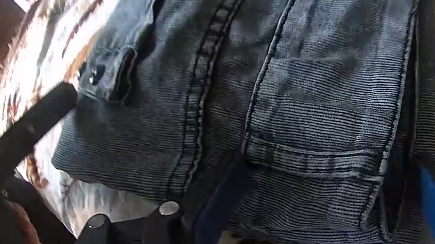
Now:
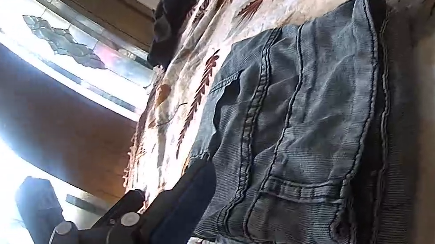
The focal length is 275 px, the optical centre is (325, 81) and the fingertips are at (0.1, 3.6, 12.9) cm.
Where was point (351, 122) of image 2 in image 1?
[378, 73]
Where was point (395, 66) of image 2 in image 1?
[427, 15]
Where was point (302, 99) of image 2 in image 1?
[300, 21]
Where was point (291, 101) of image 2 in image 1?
[281, 18]
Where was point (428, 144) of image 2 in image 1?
out of view
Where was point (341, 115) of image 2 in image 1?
[359, 58]
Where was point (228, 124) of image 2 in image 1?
[175, 19]
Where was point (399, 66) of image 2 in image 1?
[431, 16]
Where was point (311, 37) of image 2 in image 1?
out of view
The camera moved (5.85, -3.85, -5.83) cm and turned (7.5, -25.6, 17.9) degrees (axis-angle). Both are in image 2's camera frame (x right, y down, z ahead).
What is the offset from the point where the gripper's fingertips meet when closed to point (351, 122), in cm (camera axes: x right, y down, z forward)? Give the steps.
Match in image 1: (378, 73)
Lens distortion: small
Without the rotation = (378, 73) rotated by (-7.5, 25.6, -17.9) degrees = (526, 70)
Shift in x = 526 - 351 = 175 px
Pixels from centre = 526 - 325 = 201 px
Depth = (focal length × move right - pixels from centre × move ahead) / shift = (275 × 5.85 - 201 × (-5.83)) / 175 = (1608.75 - (-1171.83)) / 175 = 2780.58 / 175 = 15.9 cm
Right of the camera = (x - centre x) × depth / focal length = (351 - 325) × 15.9 / 275 = 1.5 cm
Down from the camera = (y - centre y) × depth / focal length = (122 - 81) × 15.9 / 275 = 2.4 cm
Offset = (right, down, depth) - fingertips = (1.5, 2.4, 15.9) - (0.1, 3.6, 12.9) = (1.4, -1.2, 3.0) cm
Between the fingers? no
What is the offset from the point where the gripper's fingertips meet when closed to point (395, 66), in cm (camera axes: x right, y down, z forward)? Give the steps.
Match in image 1: (427, 15)
Lens distortion: small
Without the rotation = (427, 15) rotated by (-7.5, 25.6, -17.9) degrees = (567, -20)
Shift in x = 567 - 395 = 172 px
Pixels from centre = 567 - 325 = 242 px
Depth = (focal length × move right - pixels from centre × move ahead) / shift = (275 × 5.85 - 242 × (-5.83)) / 172 = (1608.75 - (-1410.86)) / 172 = 3019.61 / 172 = 17.6 cm
Right of the camera = (x - centre x) × depth / focal length = (395 - 325) × 17.6 / 275 = 4.5 cm
Down from the camera = (y - centre y) × depth / focal length = (66 - 81) × 17.6 / 275 = -1.0 cm
Offset = (right, down, depth) - fingertips = (4.5, -1.0, 17.6) - (0.1, 3.6, 12.9) = (4.4, -4.6, 4.7) cm
Between the fingers? no
